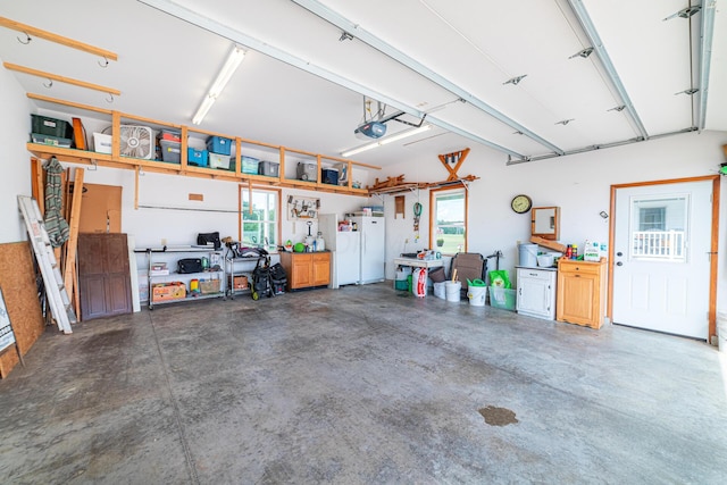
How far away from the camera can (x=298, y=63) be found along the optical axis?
271cm

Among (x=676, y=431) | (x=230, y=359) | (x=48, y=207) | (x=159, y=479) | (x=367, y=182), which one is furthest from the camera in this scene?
(x=367, y=182)

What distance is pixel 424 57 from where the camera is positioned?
2578 mm

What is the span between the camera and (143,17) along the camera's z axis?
255cm

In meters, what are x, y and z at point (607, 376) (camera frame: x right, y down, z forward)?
(2.39, 1.31, 2.91)

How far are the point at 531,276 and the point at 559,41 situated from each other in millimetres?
3652

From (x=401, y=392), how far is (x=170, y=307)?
15.6ft

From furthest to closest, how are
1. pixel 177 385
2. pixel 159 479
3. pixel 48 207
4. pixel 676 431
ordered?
pixel 48 207, pixel 177 385, pixel 676 431, pixel 159 479

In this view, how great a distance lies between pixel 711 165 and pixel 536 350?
337cm

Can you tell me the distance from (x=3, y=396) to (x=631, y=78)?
19.9ft

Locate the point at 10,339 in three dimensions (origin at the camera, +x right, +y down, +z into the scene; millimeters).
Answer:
(-3518, 963, 2969)

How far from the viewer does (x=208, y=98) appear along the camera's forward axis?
12.9 feet

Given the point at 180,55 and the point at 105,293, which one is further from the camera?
the point at 105,293

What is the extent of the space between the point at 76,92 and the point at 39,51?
3.41 ft

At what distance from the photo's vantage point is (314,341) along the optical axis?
3.81 m

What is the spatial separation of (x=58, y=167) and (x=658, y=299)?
9.00 meters

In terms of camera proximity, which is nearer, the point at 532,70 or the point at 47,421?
the point at 47,421

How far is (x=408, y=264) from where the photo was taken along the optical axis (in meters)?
6.72

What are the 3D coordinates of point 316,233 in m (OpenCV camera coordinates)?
(-1.23, -0.24, 7.74)

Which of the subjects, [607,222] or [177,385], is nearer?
[177,385]

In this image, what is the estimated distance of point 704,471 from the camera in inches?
69.0

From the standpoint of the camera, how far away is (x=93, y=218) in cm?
497

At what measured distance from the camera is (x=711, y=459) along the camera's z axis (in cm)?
185
